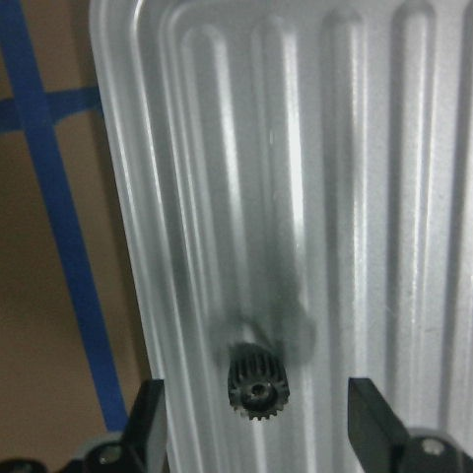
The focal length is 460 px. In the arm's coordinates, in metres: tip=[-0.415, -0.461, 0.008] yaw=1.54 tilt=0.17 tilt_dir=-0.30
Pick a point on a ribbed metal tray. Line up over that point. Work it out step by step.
Ribbed metal tray: pixel (418, 197)
Going straight down, the gripper lands at: (255, 396)
Gap right in the picture ≈ 0.053 m
Gap up in the picture ≈ 0.070 m
Picture right, in the arm's axes = (cos(yaw), sin(yaw)) = (cos(1.54), sin(1.54)) = (0.031, 1.000)
Picture up, in the arm's axes = (-sin(yaw), cos(yaw)) = (-1.000, 0.031)
Move = gap right * picture right + gap up * picture up = 0.053 * (0.031, 1.000) + 0.070 * (-1.000, 0.031) = (-0.068, 0.055) m
Goal = tip + move = (-0.415, -0.461) + (-0.068, 0.055) = (-0.483, -0.406) m
Distance to move = sqrt((-0.068)^2 + 0.055^2) = 0.087 m
Lined up before the move (within 0.02 m)? 0.087 >= 0.02, so no
